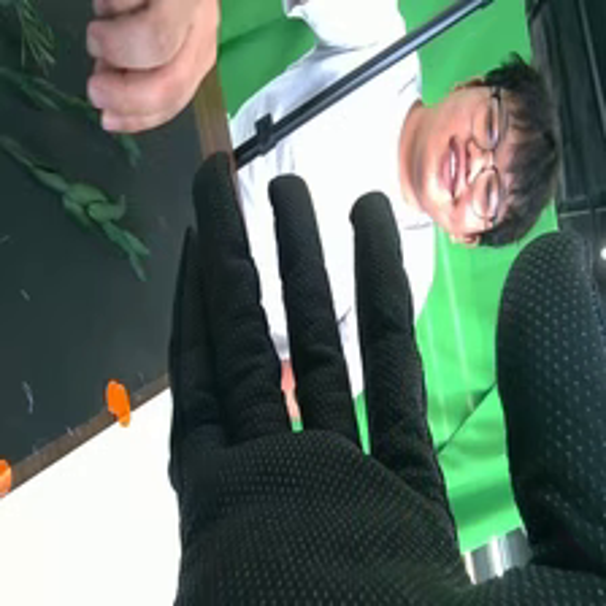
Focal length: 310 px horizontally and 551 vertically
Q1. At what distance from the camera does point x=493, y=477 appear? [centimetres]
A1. I'd say 122.5 cm.

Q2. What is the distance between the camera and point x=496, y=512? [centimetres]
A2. Somewhere near 122.0 cm.

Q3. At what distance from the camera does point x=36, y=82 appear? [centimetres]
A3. Roughly 19.1 cm.

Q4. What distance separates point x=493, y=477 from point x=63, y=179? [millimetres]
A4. 1448 mm or so.

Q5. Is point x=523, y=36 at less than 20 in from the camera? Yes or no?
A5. no

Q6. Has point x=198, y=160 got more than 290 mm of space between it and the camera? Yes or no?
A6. yes

